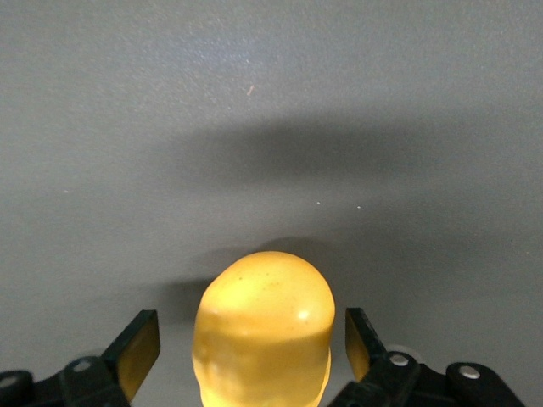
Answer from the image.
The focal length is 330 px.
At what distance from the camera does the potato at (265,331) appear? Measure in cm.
12.8
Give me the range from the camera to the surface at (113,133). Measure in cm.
15.4
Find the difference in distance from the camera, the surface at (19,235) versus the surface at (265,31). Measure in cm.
2.9
